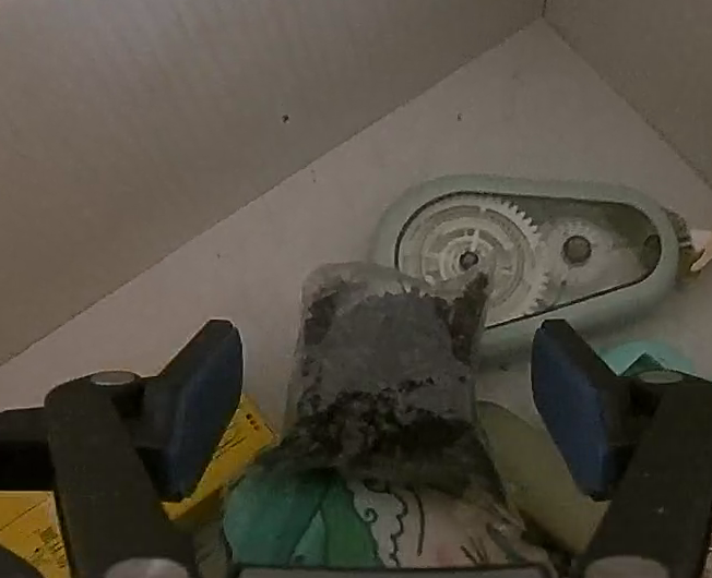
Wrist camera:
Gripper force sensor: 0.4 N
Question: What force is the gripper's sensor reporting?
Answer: 0.4 N

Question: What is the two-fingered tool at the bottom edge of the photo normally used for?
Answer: Gripping and picking up objects

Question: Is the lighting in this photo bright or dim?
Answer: Fairly dim

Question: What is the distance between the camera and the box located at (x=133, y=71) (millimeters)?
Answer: ~164 mm

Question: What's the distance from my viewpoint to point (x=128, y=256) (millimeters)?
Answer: ~213 mm

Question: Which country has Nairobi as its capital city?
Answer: Kenya

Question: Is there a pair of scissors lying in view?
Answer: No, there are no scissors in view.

